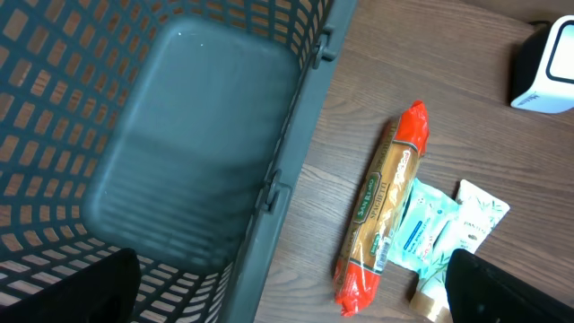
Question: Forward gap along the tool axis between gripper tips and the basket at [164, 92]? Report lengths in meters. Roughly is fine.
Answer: 0.37m

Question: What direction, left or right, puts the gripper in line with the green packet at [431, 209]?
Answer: right

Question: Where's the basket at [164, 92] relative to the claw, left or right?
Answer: left

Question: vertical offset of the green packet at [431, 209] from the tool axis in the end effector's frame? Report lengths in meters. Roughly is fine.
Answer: 0.18m down

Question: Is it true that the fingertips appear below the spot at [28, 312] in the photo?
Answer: no

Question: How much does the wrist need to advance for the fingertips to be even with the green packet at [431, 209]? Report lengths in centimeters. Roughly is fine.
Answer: 28cm

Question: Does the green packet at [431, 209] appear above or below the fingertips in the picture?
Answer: above

